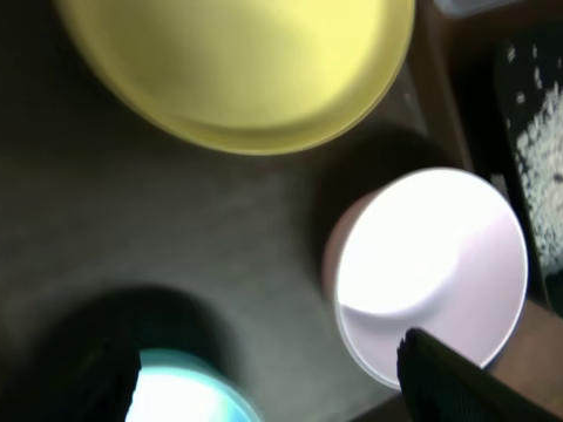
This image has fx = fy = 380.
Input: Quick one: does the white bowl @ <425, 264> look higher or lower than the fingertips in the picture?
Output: higher
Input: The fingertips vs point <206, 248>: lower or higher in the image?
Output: lower
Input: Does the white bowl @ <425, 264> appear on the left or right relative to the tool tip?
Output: right
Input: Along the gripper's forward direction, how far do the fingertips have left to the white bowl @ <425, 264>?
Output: 139 mm
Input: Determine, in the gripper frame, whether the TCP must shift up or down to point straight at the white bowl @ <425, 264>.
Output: down
